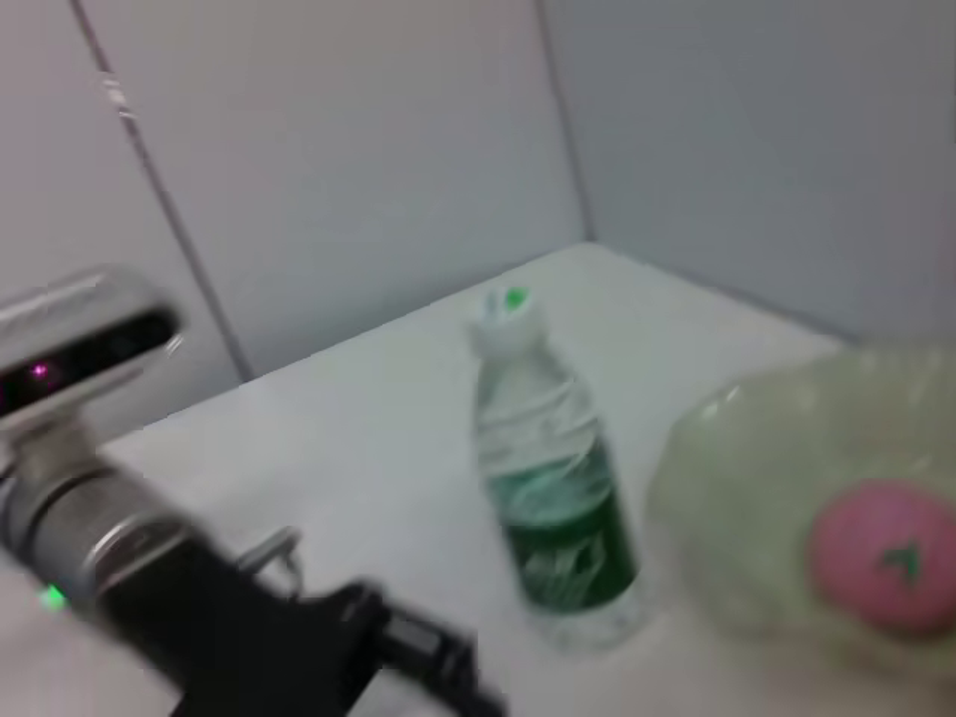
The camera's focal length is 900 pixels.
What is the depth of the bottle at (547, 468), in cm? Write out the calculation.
Real span ≈ 5.7 cm
Endpoints: (482, 485), (608, 454)
Span in pixels = √((608 - 482)² + (485 - 454)²) = 130 px
Distance from the camera = focal length · real span / span in pixels = 900 · 5.7 / 130 = 39.5 cm
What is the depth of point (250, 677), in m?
0.29
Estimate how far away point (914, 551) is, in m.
0.36
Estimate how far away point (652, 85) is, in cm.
68.4
